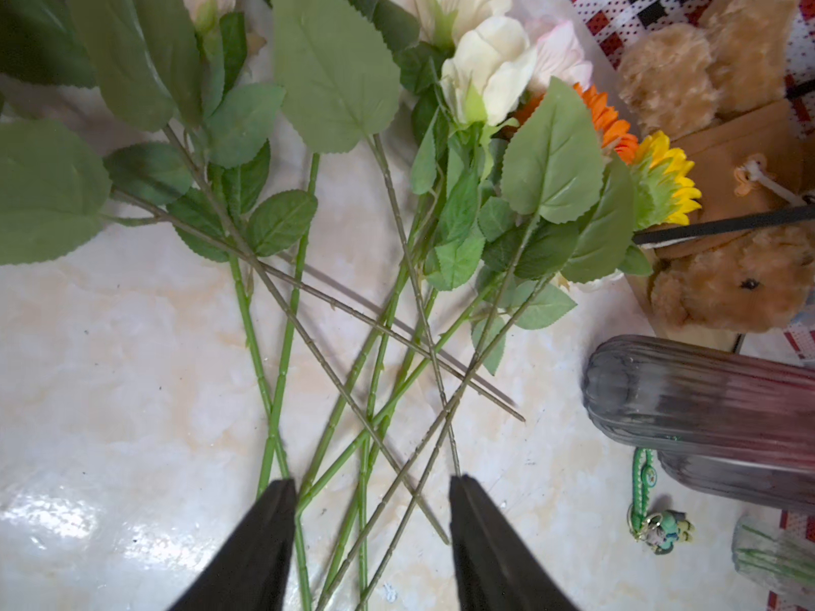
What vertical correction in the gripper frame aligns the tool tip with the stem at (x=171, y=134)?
Up: 3.2 inches

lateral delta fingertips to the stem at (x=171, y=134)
Left: 4.0 inches

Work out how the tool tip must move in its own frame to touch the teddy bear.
Right: 11.3 inches; up: 4.6 inches; forward: 11.3 inches

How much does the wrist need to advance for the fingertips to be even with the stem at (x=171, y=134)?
5.0 inches

